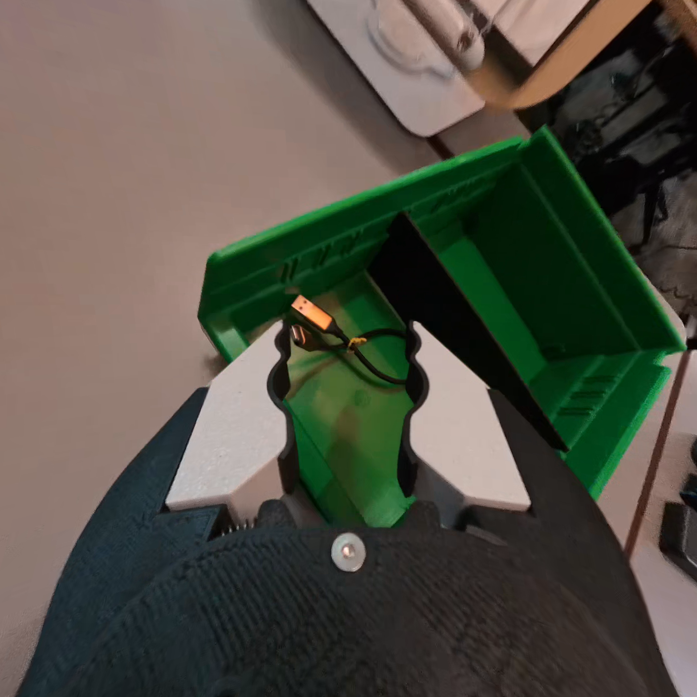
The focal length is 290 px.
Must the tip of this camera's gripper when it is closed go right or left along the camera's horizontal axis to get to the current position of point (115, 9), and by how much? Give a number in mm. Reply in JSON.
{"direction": "left", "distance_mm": 189}

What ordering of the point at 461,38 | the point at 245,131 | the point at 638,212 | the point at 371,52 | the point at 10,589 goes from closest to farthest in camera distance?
the point at 10,589, the point at 461,38, the point at 245,131, the point at 371,52, the point at 638,212

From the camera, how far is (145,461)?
0.225 feet

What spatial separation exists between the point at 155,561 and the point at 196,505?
0.01 meters

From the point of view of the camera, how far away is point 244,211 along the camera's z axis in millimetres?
240

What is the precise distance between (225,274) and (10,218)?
6.72 inches

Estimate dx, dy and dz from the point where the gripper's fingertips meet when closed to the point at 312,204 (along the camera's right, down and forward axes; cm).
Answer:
(-3.3, -11.5, 11.0)

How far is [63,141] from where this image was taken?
0.669 ft

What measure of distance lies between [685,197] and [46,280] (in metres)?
3.62

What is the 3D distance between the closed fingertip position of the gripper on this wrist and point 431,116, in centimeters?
32.8

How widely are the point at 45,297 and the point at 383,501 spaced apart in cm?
26.7

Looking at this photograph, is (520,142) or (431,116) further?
(431,116)

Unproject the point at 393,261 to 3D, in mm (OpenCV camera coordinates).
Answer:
(35, -68, 227)

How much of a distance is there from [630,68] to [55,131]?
376.5 centimetres

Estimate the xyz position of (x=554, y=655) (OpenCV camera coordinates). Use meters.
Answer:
(0.028, 0.042, 0.040)

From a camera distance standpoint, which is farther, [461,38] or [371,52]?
[371,52]

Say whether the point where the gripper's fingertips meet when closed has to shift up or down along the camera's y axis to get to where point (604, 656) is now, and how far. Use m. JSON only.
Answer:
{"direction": "down", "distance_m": 0.056}

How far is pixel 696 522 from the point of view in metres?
0.33

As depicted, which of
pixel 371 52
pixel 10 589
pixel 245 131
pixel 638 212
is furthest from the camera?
pixel 638 212

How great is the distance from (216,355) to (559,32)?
1.103ft

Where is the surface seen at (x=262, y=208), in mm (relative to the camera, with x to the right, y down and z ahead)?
(-72, -118, 246)

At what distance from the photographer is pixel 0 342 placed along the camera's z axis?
0.17m

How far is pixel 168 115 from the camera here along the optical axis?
0.769 feet

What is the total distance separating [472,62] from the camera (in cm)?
22.9

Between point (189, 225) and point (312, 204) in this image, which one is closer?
point (189, 225)

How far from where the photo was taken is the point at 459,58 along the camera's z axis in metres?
0.23

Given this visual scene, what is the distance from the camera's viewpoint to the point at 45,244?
0.19 m
